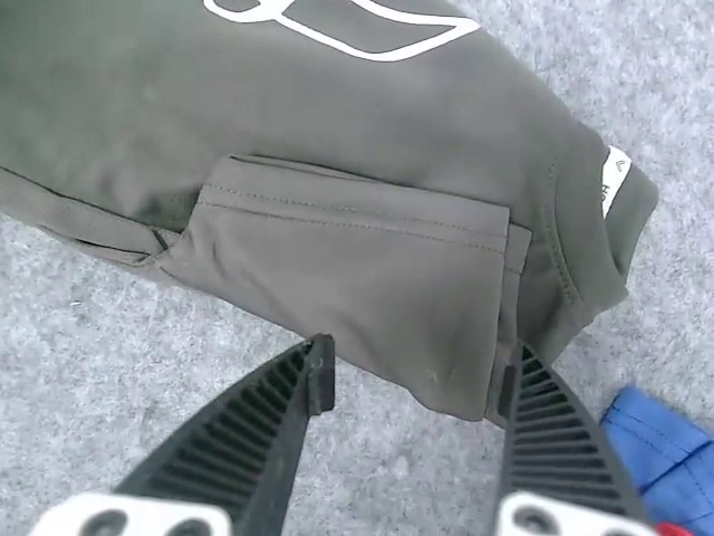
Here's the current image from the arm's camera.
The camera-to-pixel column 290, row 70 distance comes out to 7.5 inches.
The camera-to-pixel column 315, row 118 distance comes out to 7.5 inches.
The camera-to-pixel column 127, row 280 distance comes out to 7.5 inches.
